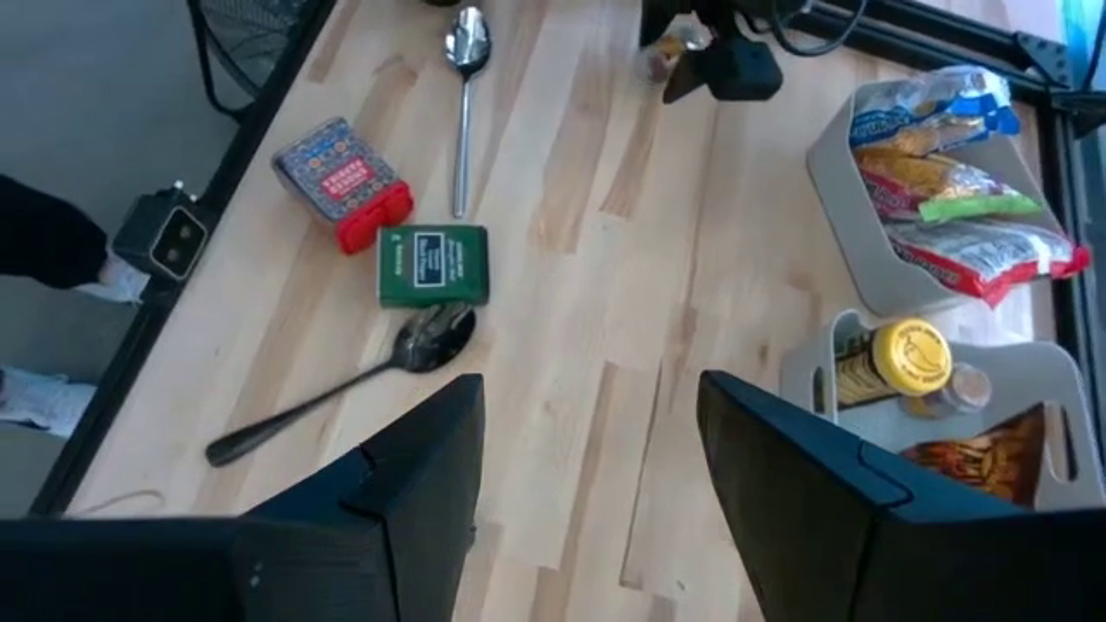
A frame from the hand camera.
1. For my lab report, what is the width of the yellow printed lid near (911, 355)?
~0.050 meters
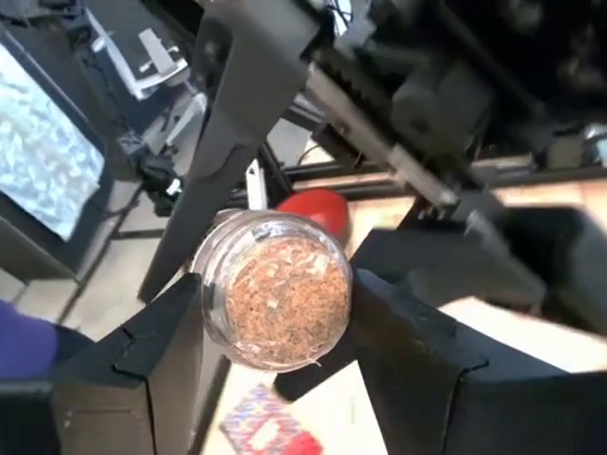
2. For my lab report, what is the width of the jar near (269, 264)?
~0.036 meters
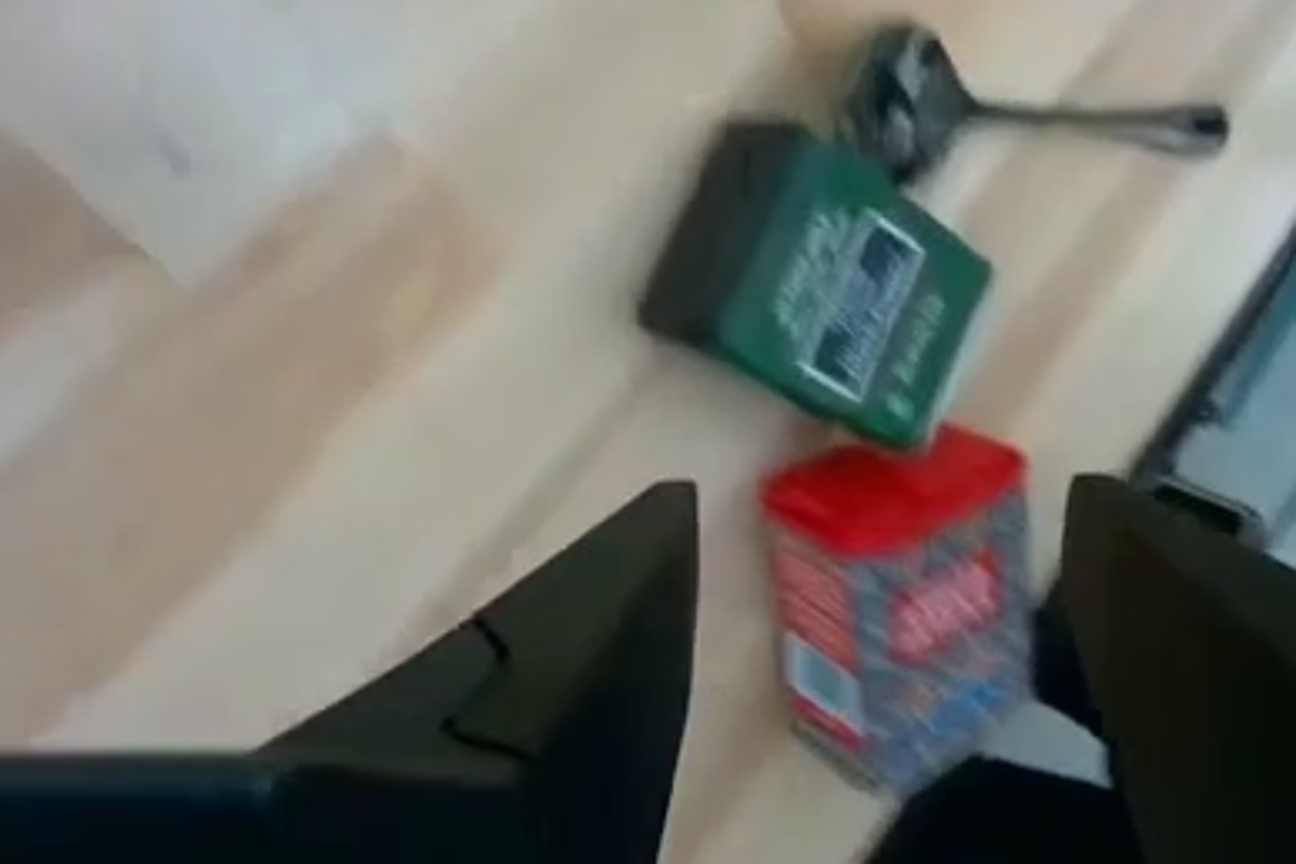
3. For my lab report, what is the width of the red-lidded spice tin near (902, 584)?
~0.071 meters
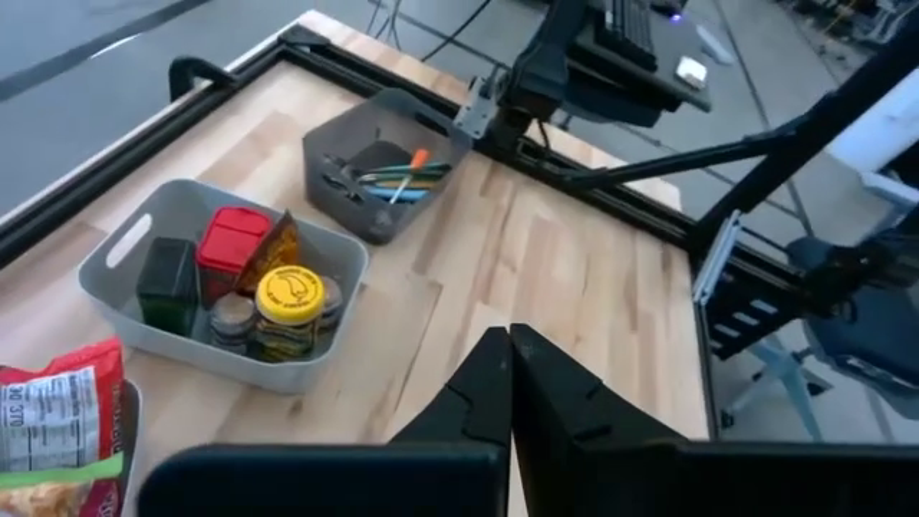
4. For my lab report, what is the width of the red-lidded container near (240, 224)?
~0.040 meters
